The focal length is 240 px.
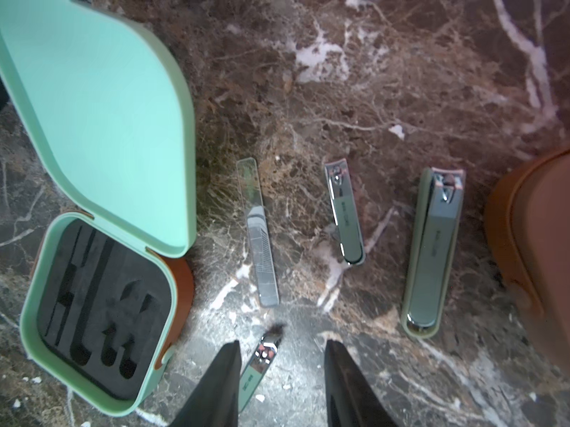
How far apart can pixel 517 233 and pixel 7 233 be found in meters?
0.341

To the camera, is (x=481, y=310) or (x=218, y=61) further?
(x=218, y=61)

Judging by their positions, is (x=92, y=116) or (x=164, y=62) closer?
(x=164, y=62)

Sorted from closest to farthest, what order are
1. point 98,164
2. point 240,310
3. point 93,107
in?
point 93,107 → point 98,164 → point 240,310

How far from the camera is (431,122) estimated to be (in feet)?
0.448

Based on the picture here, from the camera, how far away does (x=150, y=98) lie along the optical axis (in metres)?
0.088

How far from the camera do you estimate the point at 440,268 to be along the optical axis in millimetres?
127

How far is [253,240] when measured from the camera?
15.4 centimetres

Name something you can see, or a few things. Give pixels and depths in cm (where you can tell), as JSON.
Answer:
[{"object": "glass nail file", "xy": [258, 236]}, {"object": "small clipper", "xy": [345, 219], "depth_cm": 13.7}, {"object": "short green clipper", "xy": [260, 361], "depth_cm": 14.8}, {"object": "large clipper", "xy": [433, 251], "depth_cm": 12.7}]

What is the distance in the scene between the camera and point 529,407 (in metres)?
0.129

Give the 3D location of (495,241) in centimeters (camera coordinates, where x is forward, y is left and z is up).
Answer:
(12.4, -10.7, -1.4)

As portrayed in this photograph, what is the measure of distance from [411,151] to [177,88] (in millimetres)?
122

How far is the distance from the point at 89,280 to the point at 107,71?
0.139 meters

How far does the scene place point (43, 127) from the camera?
127 mm

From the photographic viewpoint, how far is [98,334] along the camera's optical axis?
166 millimetres

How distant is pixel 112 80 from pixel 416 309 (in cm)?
17.2

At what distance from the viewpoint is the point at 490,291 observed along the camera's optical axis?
13.2 centimetres

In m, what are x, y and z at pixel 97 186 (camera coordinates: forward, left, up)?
(0.142, 0.113, 0.015)
